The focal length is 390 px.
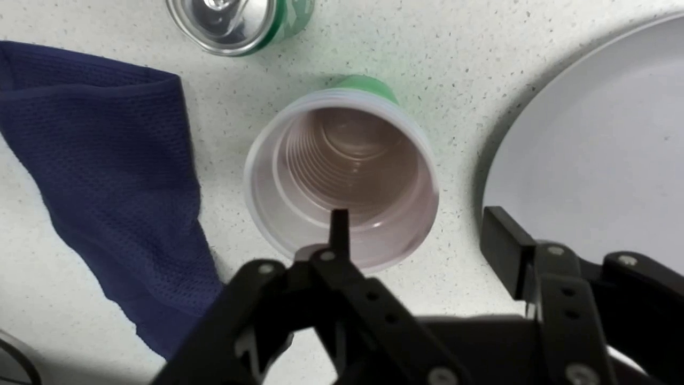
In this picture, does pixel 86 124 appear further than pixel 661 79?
Yes

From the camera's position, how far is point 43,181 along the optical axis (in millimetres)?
334

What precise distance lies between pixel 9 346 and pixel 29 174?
25.2 centimetres

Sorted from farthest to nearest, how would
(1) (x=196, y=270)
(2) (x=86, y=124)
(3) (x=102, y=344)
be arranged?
(3) (x=102, y=344), (1) (x=196, y=270), (2) (x=86, y=124)

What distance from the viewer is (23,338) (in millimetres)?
479

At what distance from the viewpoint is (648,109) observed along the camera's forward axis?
0.902 feet

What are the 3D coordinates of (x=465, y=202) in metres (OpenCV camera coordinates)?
(0.101, 0.008, 0.327)

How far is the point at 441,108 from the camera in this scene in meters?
0.294

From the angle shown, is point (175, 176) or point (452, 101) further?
point (175, 176)

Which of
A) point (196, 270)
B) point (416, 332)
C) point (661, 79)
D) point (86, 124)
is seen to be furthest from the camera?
point (196, 270)

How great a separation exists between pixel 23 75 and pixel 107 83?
71mm

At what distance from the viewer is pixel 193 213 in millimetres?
348

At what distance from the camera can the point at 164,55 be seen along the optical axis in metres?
0.298

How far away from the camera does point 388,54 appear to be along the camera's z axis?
0.281m

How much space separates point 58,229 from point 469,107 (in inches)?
14.90

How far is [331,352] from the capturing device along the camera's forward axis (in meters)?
0.113

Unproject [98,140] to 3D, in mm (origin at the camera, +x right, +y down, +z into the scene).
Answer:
(-202, -43, 322)

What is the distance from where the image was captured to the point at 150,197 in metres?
0.341

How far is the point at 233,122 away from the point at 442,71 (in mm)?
167

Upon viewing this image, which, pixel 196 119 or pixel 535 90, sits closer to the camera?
pixel 535 90

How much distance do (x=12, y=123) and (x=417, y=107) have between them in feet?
1.064

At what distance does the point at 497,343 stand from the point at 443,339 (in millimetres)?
12

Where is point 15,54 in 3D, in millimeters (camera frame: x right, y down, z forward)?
(-254, -106, 302)
